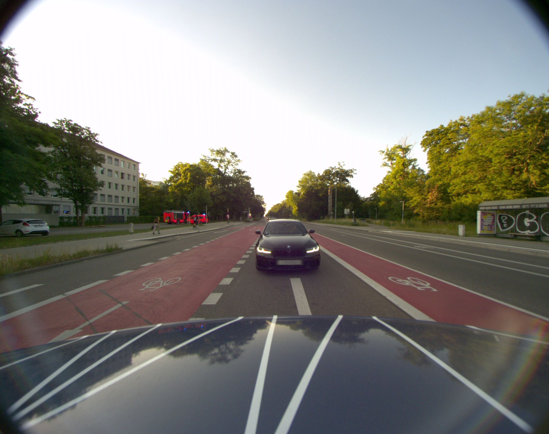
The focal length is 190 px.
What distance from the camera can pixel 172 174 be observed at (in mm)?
66793

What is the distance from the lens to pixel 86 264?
759cm

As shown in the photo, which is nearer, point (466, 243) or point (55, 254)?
point (55, 254)

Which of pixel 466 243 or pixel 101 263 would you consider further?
pixel 466 243

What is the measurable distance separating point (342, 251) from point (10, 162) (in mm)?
23481

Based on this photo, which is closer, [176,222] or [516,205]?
[516,205]

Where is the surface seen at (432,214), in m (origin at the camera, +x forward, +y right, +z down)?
(29.34, 23.91, -0.67)

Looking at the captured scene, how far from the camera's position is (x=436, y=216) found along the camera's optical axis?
29685 millimetres

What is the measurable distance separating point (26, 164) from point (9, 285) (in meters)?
14.8

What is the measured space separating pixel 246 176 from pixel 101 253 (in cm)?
5192

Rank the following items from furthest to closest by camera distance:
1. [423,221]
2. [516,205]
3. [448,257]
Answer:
1. [423,221]
2. [516,205]
3. [448,257]

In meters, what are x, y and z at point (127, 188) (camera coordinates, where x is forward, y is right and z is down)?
(53.24, -40.93, -8.59)

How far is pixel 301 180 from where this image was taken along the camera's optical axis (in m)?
79.1

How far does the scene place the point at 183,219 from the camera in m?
47.6

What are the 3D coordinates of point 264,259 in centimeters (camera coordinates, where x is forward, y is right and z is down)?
(506, -28, 106)

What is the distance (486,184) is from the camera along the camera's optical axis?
23.7 meters

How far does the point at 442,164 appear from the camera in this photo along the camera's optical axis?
4216 cm

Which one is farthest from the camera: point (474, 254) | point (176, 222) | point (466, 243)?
point (176, 222)

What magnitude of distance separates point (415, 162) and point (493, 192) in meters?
34.7

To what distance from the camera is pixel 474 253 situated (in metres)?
9.53

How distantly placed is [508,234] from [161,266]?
23.0m

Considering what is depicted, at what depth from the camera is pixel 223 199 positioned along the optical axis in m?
51.4

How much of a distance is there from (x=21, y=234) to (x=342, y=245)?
79.4ft
